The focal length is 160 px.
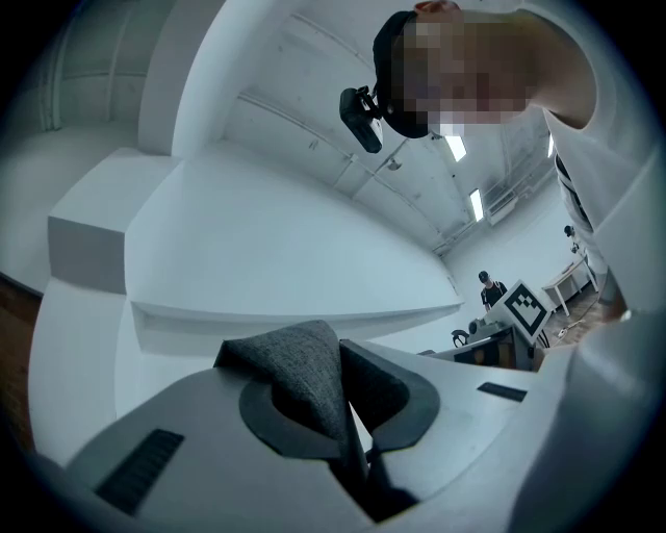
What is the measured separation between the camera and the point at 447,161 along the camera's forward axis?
6.986ft

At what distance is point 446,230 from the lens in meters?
3.730

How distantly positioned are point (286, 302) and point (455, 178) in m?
3.698

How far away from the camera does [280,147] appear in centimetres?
152.3

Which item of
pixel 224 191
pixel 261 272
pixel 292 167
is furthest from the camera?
pixel 292 167

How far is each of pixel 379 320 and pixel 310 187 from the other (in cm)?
157.0

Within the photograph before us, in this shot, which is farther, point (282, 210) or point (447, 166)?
point (447, 166)

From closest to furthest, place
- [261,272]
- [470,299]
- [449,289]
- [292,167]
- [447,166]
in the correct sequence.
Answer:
[261,272]
[292,167]
[447,166]
[449,289]
[470,299]

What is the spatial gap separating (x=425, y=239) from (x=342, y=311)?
11.893 feet

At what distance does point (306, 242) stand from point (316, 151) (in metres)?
1.318

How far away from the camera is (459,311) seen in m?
3.253

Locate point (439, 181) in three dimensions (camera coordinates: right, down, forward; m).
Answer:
(2.051, -1.582, 2.458)

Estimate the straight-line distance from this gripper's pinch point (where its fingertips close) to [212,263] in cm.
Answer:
76.6

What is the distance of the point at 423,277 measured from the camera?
88.58 inches

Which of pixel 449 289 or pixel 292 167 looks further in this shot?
pixel 449 289

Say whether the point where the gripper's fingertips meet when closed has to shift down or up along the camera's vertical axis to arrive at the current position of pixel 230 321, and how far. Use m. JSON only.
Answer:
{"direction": "down", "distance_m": 0.219}

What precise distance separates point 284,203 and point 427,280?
233.5cm

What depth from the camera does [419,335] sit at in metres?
1.585

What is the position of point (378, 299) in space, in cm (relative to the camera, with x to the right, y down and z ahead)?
(37.4, 28.1, 122.8)

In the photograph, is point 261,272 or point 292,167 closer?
point 261,272

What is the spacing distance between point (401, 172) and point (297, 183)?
174.3cm

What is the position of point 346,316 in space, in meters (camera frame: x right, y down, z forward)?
(0.092, 0.345, 1.003)

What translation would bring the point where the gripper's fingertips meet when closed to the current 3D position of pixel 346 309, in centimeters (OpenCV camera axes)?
(8.0, 23.0, 85.2)

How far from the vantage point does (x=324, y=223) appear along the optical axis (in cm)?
140.1

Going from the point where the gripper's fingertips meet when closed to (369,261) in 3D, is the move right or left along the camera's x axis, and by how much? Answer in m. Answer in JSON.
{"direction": "right", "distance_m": 0.359}

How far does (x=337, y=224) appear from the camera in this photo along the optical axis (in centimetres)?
154.2

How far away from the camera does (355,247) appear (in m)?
1.489
